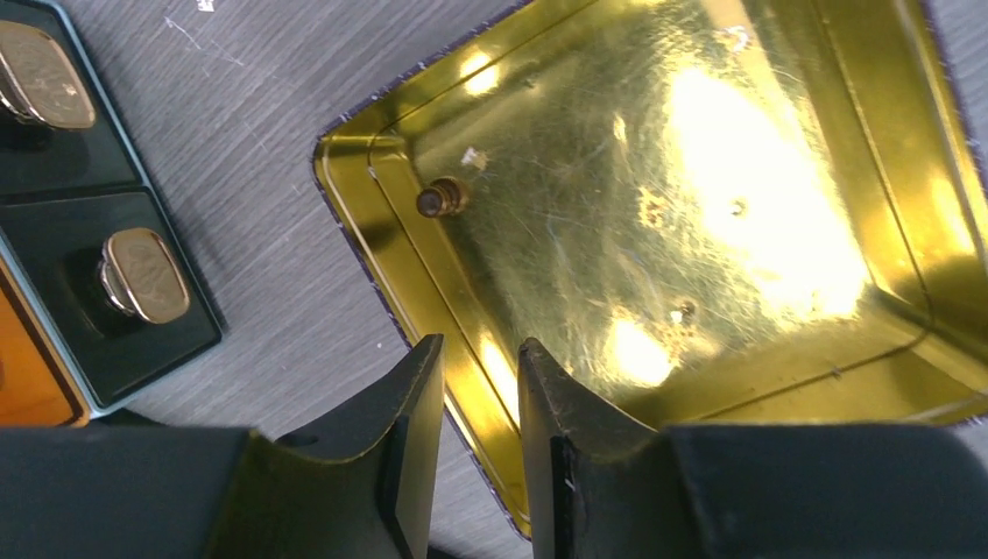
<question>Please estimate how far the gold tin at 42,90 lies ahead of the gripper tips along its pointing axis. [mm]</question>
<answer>90 millimeters</answer>
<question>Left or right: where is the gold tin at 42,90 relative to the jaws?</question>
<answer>left</answer>
